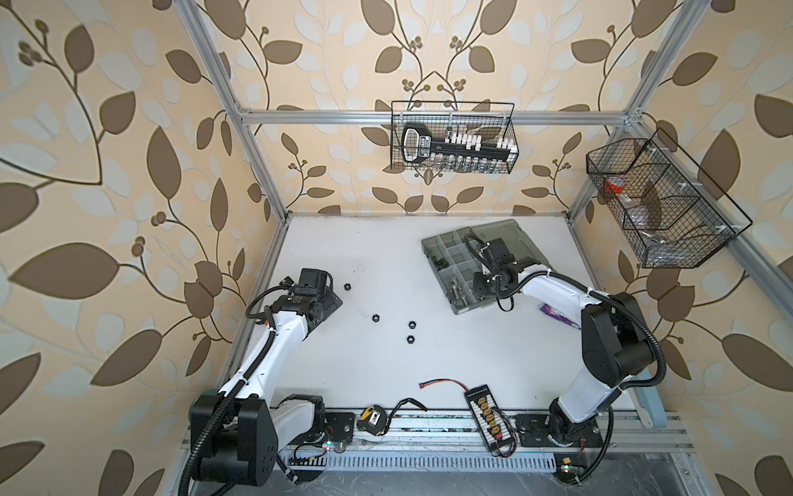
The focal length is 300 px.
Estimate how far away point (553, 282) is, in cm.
58.8
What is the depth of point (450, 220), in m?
1.230
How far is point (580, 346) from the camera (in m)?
0.516
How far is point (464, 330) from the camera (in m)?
0.935
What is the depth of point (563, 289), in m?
0.563
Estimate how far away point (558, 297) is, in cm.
56.4
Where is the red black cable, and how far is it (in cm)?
(425, 383), 82.9 cm
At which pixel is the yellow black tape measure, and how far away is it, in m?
(373, 415), 0.748 m
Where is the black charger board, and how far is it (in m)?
(493, 425), 0.747 m
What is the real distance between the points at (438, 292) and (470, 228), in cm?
28.2
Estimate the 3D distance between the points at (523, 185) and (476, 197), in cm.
17.8
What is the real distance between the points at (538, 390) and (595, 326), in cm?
43.8
